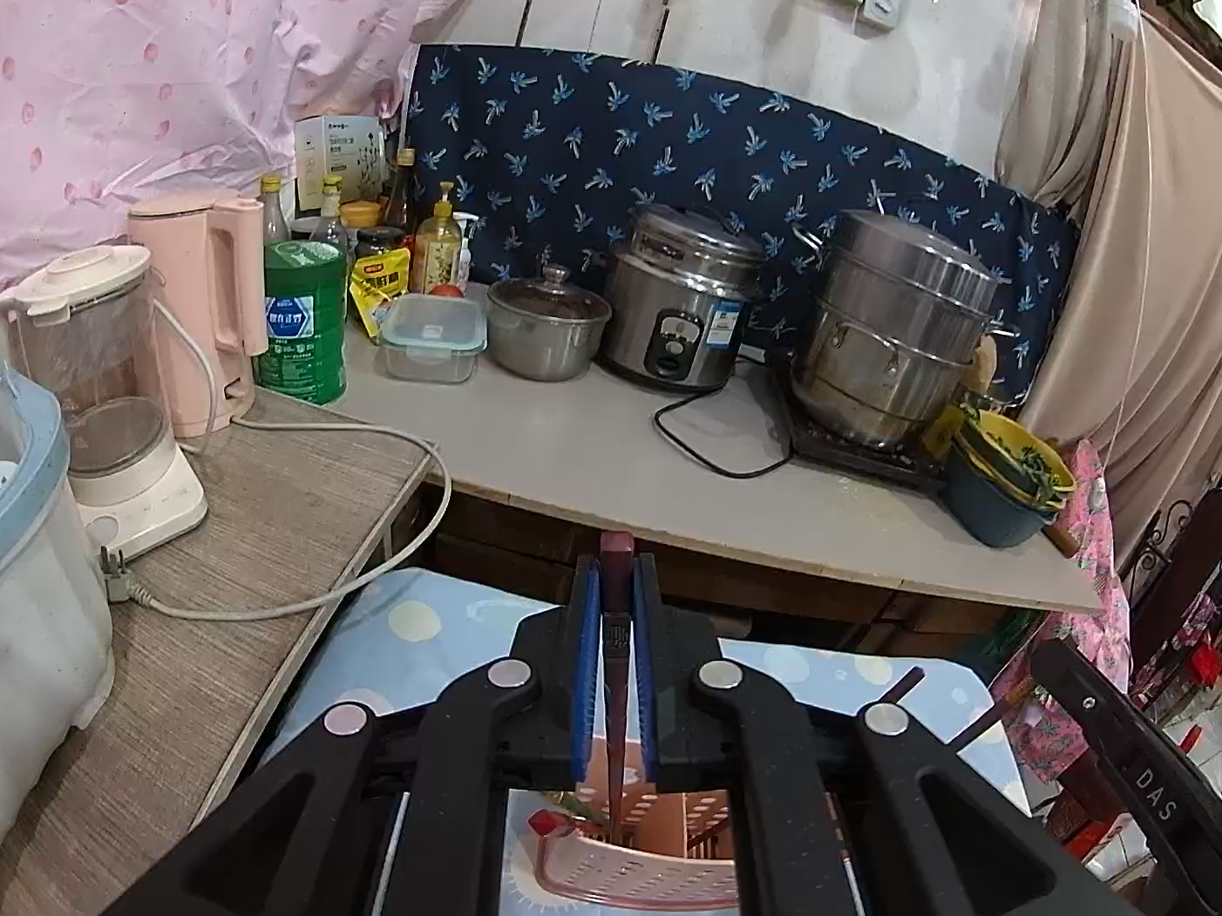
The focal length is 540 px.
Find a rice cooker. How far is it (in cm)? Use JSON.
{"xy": [683, 282], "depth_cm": 74.2}
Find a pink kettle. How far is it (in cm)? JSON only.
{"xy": [204, 240], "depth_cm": 36.5}
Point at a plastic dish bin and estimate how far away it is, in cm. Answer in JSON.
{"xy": [431, 337], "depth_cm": 67.5}
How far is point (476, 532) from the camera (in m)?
0.722
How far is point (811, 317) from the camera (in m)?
0.774
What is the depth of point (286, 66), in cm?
54.2
